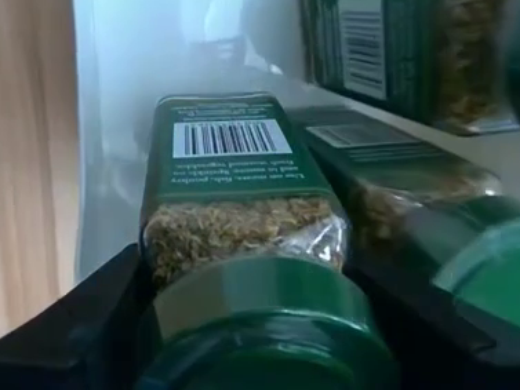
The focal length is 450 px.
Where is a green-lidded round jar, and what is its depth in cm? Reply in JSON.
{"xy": [268, 361], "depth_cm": 6.0}
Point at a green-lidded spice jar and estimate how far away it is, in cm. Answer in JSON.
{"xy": [472, 36], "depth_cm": 9.3}
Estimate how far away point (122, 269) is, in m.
0.087
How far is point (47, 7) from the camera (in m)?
0.161
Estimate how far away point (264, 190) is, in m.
0.088
